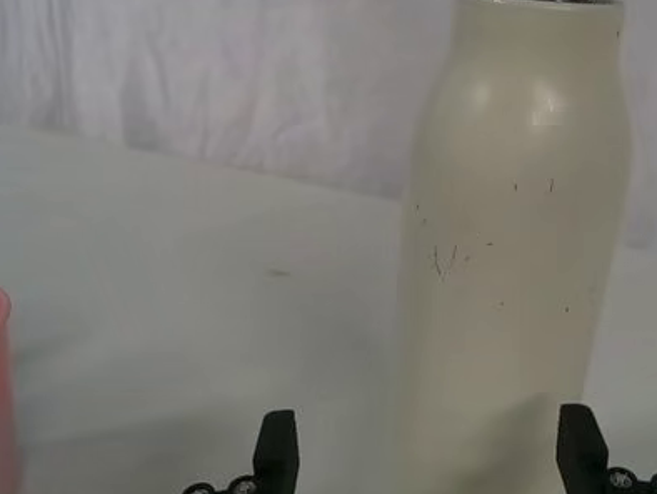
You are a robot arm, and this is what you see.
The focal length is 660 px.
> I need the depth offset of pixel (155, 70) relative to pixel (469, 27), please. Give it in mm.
538 mm
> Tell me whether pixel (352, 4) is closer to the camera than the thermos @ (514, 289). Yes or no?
no
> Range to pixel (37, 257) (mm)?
485 mm
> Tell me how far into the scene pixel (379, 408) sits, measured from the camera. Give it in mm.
335 mm
